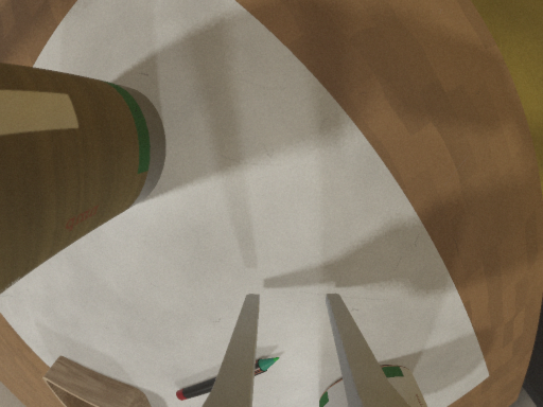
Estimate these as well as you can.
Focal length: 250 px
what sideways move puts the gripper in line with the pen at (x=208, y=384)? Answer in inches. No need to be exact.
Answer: Left 2 in.
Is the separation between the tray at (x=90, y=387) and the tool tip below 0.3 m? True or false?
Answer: True.
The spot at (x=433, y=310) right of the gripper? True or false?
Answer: True.
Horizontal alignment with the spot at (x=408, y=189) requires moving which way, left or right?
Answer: Right.
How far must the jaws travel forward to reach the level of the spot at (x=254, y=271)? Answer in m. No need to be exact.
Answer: Approx. 0.01 m.
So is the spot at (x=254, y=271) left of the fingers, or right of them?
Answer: Left.
